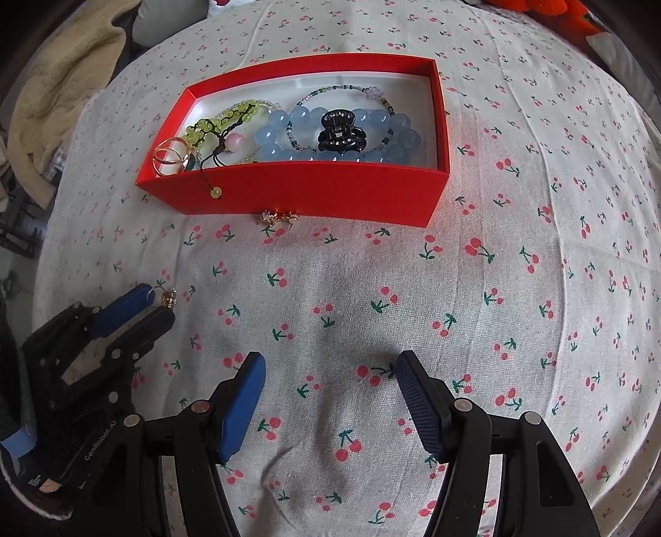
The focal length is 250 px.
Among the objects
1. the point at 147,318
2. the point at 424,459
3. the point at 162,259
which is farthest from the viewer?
the point at 162,259

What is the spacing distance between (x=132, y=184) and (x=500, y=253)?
306 millimetres

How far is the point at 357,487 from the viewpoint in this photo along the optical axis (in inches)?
4.08

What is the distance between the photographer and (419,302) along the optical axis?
0.403 ft

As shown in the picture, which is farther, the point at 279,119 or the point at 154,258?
the point at 154,258

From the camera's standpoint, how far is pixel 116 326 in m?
0.128

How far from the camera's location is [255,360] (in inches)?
4.19

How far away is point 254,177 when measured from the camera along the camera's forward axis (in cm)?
10.7

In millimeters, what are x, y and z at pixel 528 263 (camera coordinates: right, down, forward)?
(115, -16, 116)

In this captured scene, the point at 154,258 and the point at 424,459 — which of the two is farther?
the point at 154,258

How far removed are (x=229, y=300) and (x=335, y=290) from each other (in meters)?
0.064

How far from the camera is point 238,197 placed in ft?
0.431

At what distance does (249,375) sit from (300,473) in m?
0.069

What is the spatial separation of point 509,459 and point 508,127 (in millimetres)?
215

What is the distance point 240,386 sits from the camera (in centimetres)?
8.7

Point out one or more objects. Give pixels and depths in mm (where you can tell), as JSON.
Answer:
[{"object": "red box", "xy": [313, 193], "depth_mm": 118}, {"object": "beige blanket", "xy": [62, 95]}, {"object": "blue bead bracelet", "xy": [285, 132]}, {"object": "black hair clip", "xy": [340, 130], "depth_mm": 102}, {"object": "green bead bracelet", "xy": [206, 123]}, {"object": "thin beaded chain", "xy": [351, 89]}]

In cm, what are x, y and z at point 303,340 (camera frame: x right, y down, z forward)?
(-1.5, 2.6, 13.2)

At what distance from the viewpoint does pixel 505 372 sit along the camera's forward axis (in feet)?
0.356
